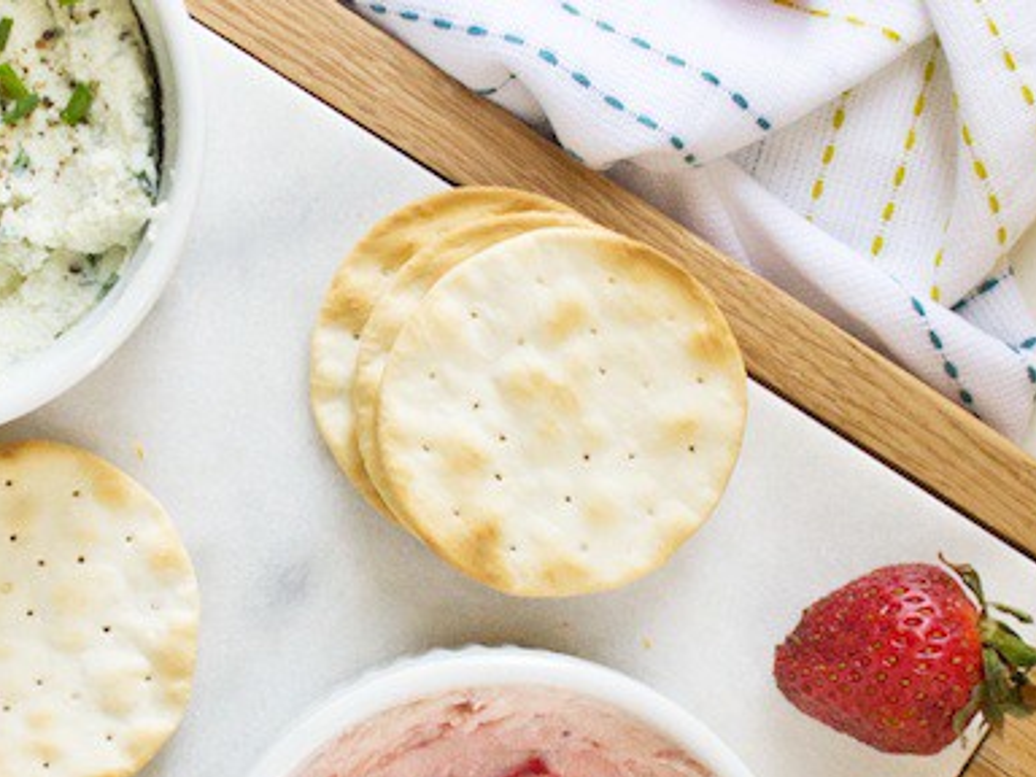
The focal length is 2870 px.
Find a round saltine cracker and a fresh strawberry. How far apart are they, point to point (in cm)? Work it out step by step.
Round saltine cracker: at (562, 414), depth ≈ 54.9 cm
Fresh strawberry: at (907, 659), depth ≈ 53.3 cm
Difference across the image ≈ 7.7 cm
Depth difference = 54.9 - 53.3 = 1.6 cm
Total distance = √(difference across the image² + depth difference²) = √(7.7² + 1.6²) = 7.9 cm
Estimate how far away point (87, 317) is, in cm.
51.9
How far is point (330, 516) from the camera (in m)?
0.56
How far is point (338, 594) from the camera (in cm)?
56.2
